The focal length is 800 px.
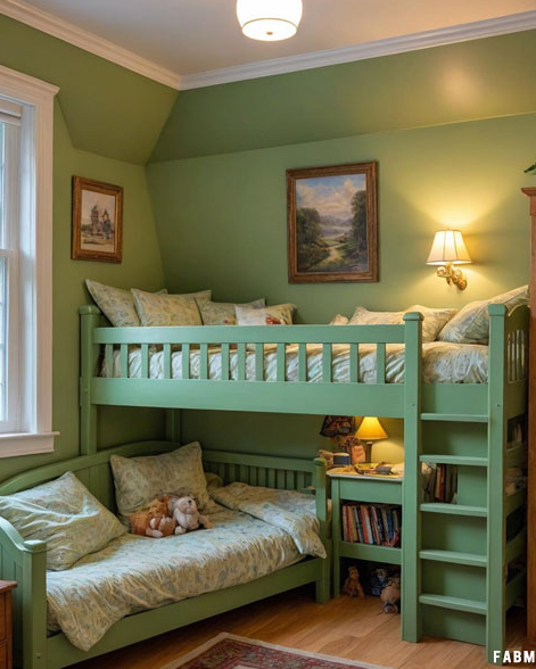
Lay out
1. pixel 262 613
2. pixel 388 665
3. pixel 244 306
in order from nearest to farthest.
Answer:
pixel 388 665 → pixel 262 613 → pixel 244 306

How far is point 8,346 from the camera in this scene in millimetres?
3851

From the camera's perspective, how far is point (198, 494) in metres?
4.33

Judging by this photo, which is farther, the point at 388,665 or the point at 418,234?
the point at 418,234

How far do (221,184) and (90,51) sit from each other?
3.66 feet

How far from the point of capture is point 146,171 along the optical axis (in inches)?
191

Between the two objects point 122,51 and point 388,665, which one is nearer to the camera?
point 388,665

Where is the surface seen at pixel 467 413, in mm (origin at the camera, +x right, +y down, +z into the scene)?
(831, 330, 3316)

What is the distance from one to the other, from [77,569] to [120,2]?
94.4 inches

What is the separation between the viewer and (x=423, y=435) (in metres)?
3.50

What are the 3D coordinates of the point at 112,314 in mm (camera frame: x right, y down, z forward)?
(-822, -105, 4249)

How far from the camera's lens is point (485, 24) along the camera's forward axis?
3.58 m

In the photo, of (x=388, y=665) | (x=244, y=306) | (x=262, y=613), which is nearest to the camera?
(x=388, y=665)

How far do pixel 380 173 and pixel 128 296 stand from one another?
1.51 metres

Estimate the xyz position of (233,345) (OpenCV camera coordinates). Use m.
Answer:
(-0.17, 0.05, 3.96)

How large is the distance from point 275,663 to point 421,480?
973mm

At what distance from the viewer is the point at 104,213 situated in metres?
4.42

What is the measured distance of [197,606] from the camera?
3.40 meters

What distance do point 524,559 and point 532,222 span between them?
60.4 inches

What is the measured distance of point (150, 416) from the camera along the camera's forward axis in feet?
15.7

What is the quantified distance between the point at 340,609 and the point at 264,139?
101 inches

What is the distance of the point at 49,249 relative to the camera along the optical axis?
396cm

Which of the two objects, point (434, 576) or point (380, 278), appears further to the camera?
point (380, 278)
